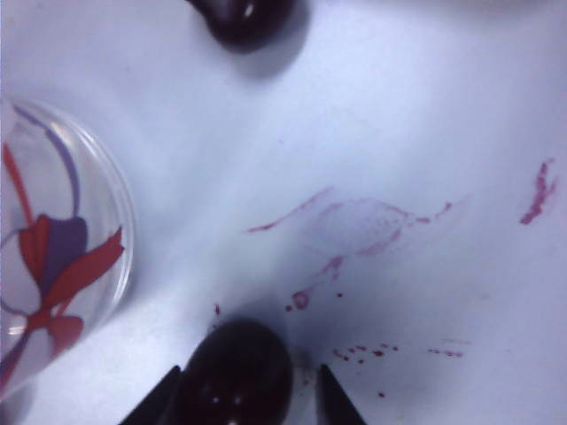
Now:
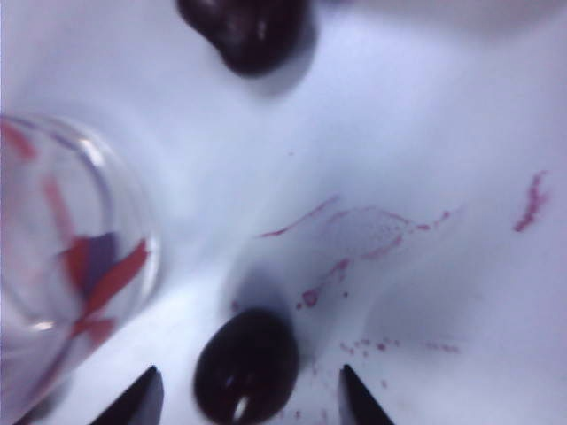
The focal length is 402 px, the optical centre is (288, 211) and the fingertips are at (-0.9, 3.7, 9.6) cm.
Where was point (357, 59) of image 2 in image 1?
[354, 41]
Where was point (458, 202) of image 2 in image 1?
[461, 193]
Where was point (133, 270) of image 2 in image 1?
[103, 265]
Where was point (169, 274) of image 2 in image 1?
[144, 276]
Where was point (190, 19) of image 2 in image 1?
out of view
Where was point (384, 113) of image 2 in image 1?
[381, 98]
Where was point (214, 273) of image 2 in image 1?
[195, 273]
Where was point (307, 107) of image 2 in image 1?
[300, 90]
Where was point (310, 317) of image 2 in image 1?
[301, 321]
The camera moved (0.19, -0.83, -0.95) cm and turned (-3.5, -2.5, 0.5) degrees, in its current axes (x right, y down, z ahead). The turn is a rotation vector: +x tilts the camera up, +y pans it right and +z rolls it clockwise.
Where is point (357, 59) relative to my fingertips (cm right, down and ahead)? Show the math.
In image 1: (354, 41)
Lens distortion: small
With the camera's turn undone = (354, 41) rotated by (3.5, 2.5, -0.5) degrees = (373, 9)
Parallax in y = 9 − 59 = -50 px
Pixels from centre = 9 − 211 = -202 px
Depth = (focal length × move down − pixels from centre × move ahead) ÷ parallax = (402 × (-0.83) − (-202) × (-0.95)) ÷ (-50) = (-333.66 − 191.9) ÷ (-50) = -525.56 ÷ (-50) = 10.5 cm
Right of the camera = (x − centre x) × depth ÷ focal length = (357 − 288) × 10.5 ÷ 402 = 1.8 cm
Down from the camera = (y − centre y) × depth ÷ focal length = (59 − 211) × 10.5 ÷ 402 = -4.0 cm
Offset = (right, down, depth) − fingertips = (1.8, -4.0, 10.5) − (-0.9, 3.7, 9.6) = (2.7, -7.7, 0.9) cm
Between the fingers? no
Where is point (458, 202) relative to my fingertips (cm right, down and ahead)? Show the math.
In image 1: (461, 193)
Lens distortion: small
With the camera's turn undone = (461, 193) rotated by (3.5, 2.5, -0.5) degrees = (483, 166)
Parallax in y = 166 − 202 = -36 px
Pixels from centre = 166 − 211 = -45 px
Depth = (focal length × move down − pixels from centre × move ahead) ÷ parallax = (402 × (-0.83) − (-45) × (-0.95)) ÷ (-36) = (-333.66 − 42.75) ÷ (-36) = -376.41 ÷ (-36) = 10.5 cm
Right of the camera = (x − centre x) × depth ÷ focal length = (458 − 288) × 10.5 ÷ 402 = 4.4 cm
Down from the camera = (y − centre y) × depth ÷ focal length = (202 − 211) × 10.5 ÷ 402 = -0.2 cm
Offset = (right, down, depth) − fingertips = (4.4, -0.2, 10.5) − (-0.9, 3.7, 9.6) = (5.3, -3.9, 0.9) cm
Between the fingers? no
